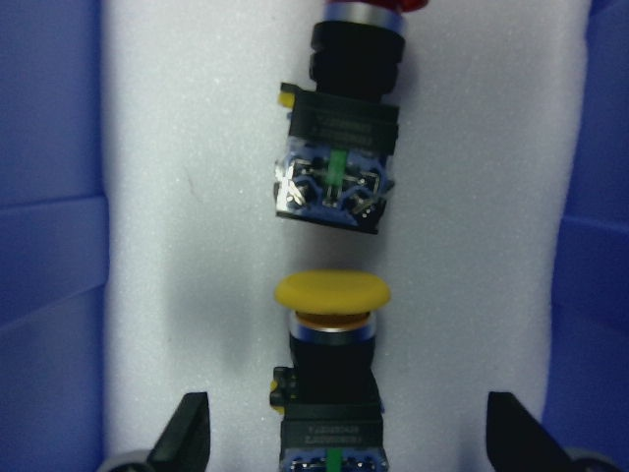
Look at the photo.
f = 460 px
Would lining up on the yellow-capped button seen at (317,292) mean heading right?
No
